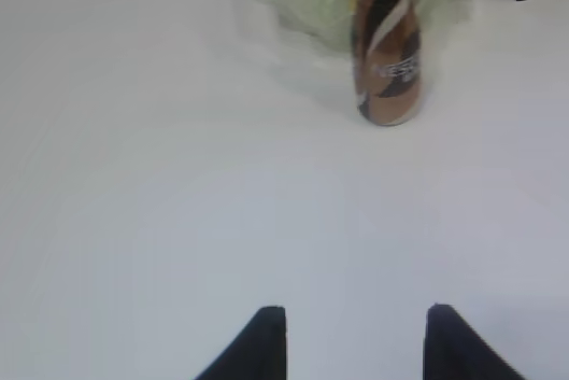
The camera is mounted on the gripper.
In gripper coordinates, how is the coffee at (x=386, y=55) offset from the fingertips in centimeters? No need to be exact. right 3, up 3, forward 32
